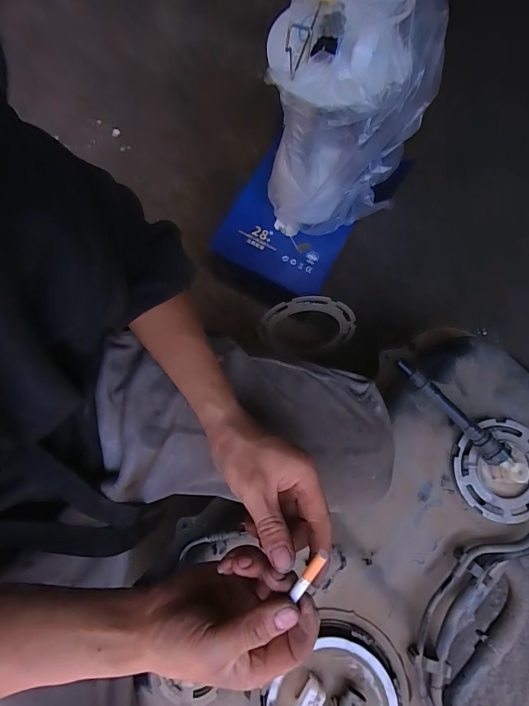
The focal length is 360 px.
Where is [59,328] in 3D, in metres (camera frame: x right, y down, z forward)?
(-0.138, -0.016, 0.244)

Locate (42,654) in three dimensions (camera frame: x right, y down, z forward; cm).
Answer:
(-16.7, 22.7, 27.4)

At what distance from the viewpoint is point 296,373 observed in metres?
0.43

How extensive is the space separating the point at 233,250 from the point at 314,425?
16.01 inches

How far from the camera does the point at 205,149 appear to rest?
42.01 inches

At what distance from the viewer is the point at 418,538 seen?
488 millimetres

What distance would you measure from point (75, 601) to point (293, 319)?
0.61 meters

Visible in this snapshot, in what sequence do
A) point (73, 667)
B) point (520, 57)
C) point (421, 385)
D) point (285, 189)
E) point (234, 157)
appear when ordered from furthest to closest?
point (520, 57) → point (234, 157) → point (285, 189) → point (421, 385) → point (73, 667)

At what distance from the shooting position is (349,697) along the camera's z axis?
1.339ft

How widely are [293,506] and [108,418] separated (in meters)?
0.22

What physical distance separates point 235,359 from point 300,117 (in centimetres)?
28.6

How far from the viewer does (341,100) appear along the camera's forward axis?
39.5 centimetres

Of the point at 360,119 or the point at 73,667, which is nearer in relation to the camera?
the point at 73,667

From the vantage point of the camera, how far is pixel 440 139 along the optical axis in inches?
54.65

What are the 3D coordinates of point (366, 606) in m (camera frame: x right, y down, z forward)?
(0.130, 0.323, 0.464)

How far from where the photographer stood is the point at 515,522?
1.565 ft

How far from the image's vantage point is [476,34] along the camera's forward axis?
110.0 centimetres

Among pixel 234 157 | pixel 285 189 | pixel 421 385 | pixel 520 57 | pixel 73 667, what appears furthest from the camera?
pixel 520 57

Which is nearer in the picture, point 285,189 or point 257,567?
point 257,567

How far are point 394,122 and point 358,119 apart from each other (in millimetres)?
63

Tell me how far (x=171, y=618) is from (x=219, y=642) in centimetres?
4.1

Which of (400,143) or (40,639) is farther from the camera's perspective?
(400,143)

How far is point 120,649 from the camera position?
0.27 m
